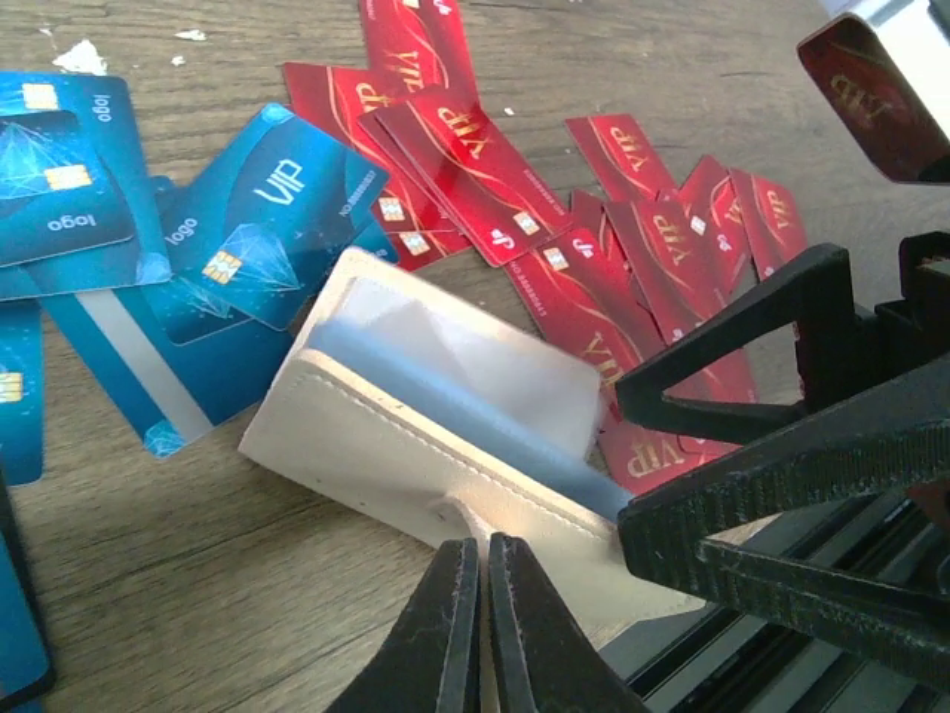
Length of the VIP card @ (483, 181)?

Approx. 9cm

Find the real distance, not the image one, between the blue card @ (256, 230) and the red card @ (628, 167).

Approx. 20cm

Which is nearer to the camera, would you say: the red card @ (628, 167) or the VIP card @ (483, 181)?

The VIP card

